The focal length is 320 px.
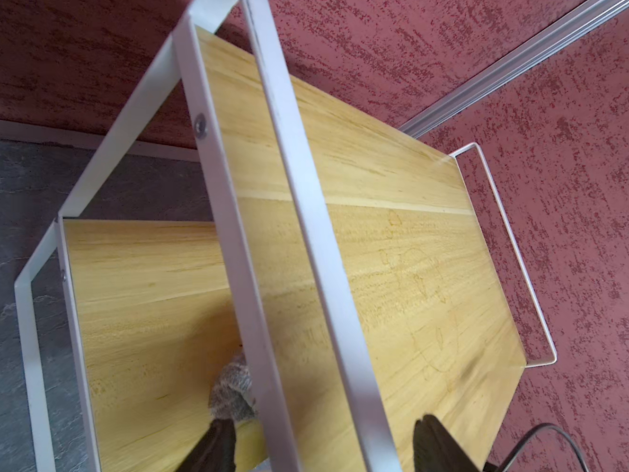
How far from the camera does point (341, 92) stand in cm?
53.4

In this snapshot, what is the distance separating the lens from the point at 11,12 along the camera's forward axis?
0.905 ft

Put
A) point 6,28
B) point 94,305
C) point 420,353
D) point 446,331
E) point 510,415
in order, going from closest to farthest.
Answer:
point 420,353
point 446,331
point 94,305
point 6,28
point 510,415

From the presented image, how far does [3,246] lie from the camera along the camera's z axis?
31.5 cm

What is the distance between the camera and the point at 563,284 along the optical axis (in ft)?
1.880

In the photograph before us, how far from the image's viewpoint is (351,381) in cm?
7.4

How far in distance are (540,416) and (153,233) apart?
0.753 metres

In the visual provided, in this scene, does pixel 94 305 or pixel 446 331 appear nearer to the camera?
pixel 446 331

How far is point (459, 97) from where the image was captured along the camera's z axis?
0.650 m

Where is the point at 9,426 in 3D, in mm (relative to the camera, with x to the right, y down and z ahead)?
(-262, 154, 275)

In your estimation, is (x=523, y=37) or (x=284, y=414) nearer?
(x=284, y=414)

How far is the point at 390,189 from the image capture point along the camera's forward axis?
0.190m

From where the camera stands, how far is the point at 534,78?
0.591 meters

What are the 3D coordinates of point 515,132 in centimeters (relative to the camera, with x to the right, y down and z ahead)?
(38.9, -18.7, 61.4)

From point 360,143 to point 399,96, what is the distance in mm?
492

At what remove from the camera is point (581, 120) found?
1.804 ft

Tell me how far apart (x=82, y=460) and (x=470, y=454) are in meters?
0.346

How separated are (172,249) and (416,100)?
0.561 meters

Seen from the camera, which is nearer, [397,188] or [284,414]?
[284,414]

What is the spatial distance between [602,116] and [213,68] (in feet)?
2.242

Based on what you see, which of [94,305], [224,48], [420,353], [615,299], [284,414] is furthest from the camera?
[615,299]

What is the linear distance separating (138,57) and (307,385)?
385mm

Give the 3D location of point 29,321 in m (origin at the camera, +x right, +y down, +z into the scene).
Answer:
(-0.270, 0.076, 0.308)
